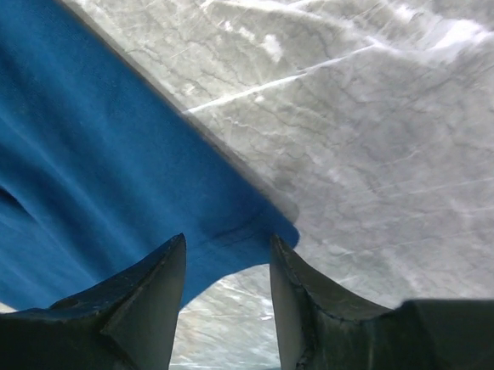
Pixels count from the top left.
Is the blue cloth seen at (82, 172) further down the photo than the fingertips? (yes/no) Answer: no
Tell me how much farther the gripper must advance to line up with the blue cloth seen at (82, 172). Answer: 1.0 in
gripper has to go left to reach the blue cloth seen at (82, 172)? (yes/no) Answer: yes
